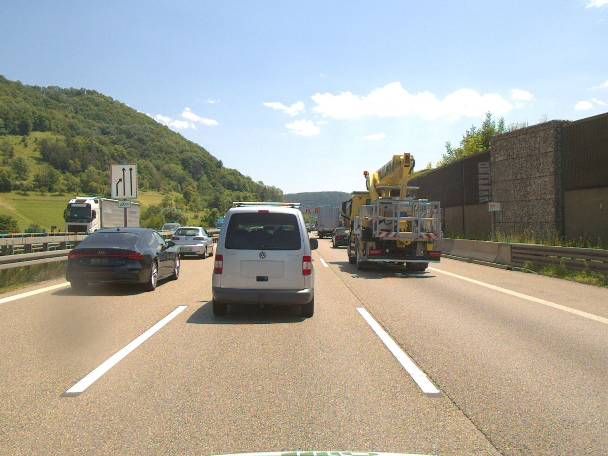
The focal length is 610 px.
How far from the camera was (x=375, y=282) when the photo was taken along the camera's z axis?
1679cm

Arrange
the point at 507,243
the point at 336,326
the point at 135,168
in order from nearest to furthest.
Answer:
the point at 336,326 < the point at 507,243 < the point at 135,168

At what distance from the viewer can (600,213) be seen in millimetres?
25109

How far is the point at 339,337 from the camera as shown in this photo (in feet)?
27.8

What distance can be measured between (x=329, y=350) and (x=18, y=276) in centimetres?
1162

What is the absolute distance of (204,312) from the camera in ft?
35.6

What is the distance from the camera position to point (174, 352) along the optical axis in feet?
24.0

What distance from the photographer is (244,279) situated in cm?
962

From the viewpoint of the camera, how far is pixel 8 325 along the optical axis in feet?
29.9

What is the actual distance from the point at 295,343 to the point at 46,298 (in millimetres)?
6866

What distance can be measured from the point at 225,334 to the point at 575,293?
9.40 metres

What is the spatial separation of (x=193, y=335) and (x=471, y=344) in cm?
376

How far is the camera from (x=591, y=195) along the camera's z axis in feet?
84.1

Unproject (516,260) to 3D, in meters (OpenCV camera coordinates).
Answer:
(8.21, 1.21, 23.78)

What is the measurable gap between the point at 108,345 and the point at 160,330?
1.30 m

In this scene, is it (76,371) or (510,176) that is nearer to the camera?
(76,371)

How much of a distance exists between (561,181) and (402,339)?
22.1 m

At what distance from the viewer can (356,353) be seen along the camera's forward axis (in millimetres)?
7422

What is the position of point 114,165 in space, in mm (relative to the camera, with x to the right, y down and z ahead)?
(-9026, -2840, 29164)

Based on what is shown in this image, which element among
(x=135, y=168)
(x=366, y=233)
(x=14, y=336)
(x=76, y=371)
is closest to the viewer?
(x=76, y=371)

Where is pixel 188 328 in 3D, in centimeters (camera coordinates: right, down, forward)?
(-172, 142, 909)

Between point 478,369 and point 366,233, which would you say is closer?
point 478,369

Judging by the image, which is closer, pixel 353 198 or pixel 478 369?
pixel 478 369
